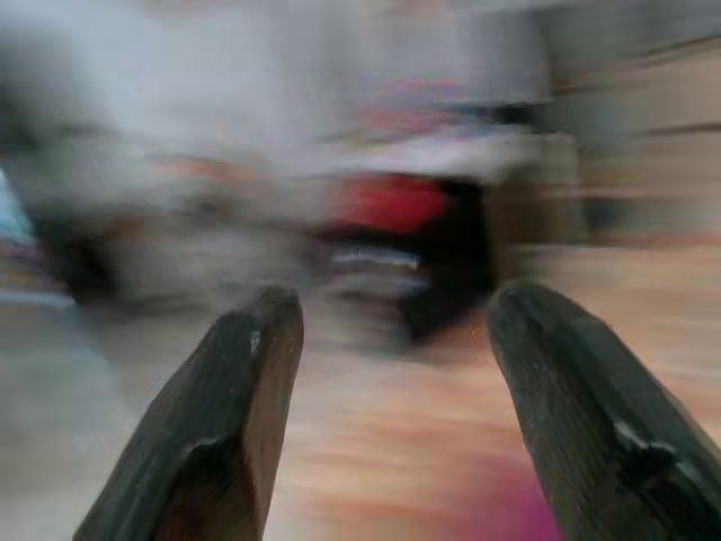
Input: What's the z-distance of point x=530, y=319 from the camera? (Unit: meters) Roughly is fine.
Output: ~0.08 meters.
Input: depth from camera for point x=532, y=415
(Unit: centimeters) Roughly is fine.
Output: ~8 centimeters.
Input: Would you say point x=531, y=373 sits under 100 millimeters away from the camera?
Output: Yes.
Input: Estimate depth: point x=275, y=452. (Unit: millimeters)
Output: ~79 millimeters.
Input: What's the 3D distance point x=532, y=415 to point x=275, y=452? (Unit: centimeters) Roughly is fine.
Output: ~5 centimeters.
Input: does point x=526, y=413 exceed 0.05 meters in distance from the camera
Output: Yes.
